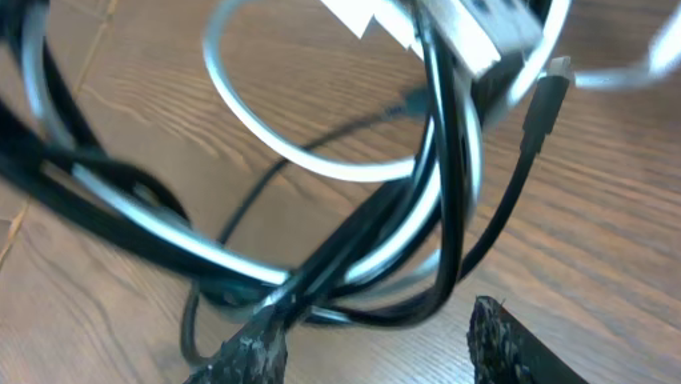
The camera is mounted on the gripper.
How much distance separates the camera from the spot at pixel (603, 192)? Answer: 0.250 m
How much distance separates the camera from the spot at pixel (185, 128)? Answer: 0.540 m
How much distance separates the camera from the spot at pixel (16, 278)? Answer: 0.732 m
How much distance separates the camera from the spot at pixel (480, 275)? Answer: 0.283 m
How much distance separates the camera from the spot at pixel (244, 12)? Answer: 0.526 m
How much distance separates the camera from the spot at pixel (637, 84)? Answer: 0.252 m
